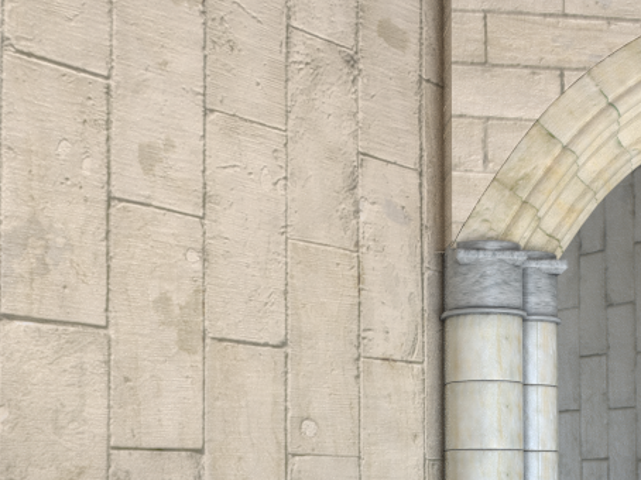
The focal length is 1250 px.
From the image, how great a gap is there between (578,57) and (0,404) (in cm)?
239

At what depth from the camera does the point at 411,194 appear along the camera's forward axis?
4396 millimetres

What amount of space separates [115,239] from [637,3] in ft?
7.04

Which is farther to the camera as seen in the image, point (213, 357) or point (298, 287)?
point (298, 287)

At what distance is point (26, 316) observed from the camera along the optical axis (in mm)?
3240

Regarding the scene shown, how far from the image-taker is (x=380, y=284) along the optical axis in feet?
13.8

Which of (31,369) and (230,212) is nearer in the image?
(31,369)

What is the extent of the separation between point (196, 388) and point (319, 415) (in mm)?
501

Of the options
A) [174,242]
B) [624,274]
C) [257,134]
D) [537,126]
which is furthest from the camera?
[624,274]

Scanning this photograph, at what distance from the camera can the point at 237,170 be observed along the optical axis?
12.6 feet

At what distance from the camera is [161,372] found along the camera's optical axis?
3515mm

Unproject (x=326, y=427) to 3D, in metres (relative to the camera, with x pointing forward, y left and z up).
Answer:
(3.95, -0.02, -0.59)

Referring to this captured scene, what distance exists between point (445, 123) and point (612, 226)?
3.71 meters

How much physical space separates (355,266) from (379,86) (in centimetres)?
64

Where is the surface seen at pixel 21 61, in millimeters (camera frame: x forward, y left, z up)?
(3350, 754, 445)

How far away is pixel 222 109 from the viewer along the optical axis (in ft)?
12.5

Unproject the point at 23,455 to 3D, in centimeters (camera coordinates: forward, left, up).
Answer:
(317, 75, -54)

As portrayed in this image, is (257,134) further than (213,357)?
Yes

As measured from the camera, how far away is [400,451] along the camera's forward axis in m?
4.18

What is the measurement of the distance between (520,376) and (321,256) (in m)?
0.82

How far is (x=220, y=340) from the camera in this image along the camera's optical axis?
369 cm

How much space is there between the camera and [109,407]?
3.37 meters

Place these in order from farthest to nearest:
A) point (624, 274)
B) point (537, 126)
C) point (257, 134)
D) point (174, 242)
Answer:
point (624, 274)
point (537, 126)
point (257, 134)
point (174, 242)
